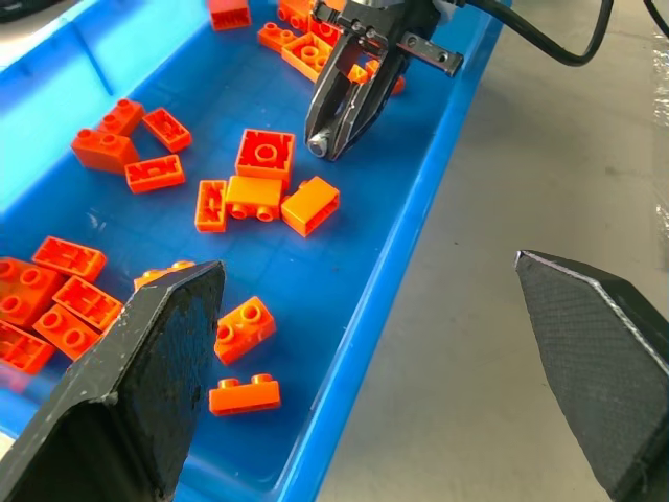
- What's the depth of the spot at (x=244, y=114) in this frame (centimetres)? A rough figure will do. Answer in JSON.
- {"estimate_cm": 28}
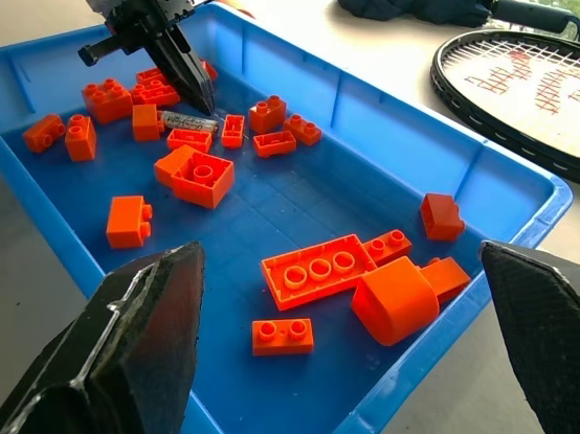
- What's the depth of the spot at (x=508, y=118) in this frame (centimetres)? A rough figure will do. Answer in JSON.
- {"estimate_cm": 37}
